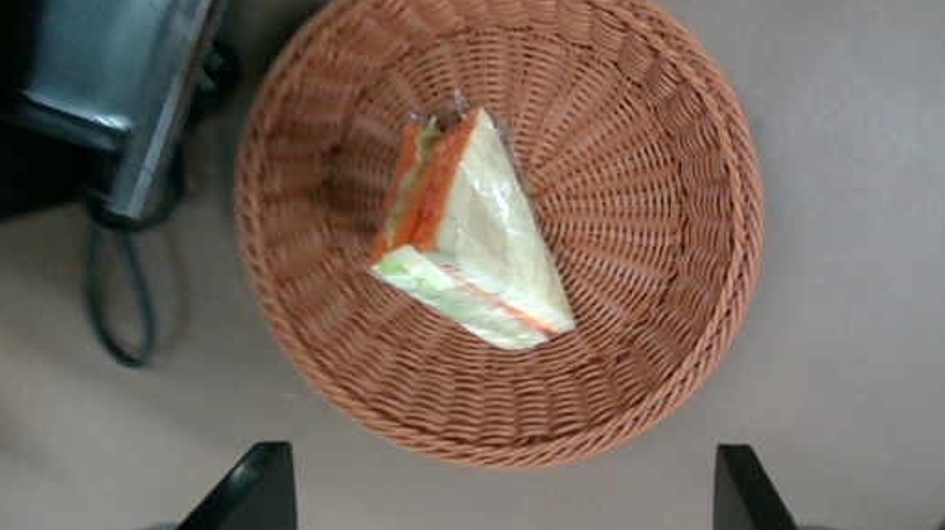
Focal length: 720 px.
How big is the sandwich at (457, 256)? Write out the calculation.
Physical span: about 13.4 cm
Edges: (405, 129), (495, 345)
Apparent span = sqrt((495 - 405)^2 + (345 - 129)^2) = 234 px
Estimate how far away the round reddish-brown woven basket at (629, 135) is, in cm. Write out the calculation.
Physical span: about 28.9 cm
Edges: (236, 207), (761, 207)
Apparent span = 761 - 236 = 525 px
Distance = focal length * physical span / apparent span = 720 * 28.9 / 525 = 39.6 cm
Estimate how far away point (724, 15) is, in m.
0.41
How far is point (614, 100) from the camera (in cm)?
41.2
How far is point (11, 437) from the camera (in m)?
0.51
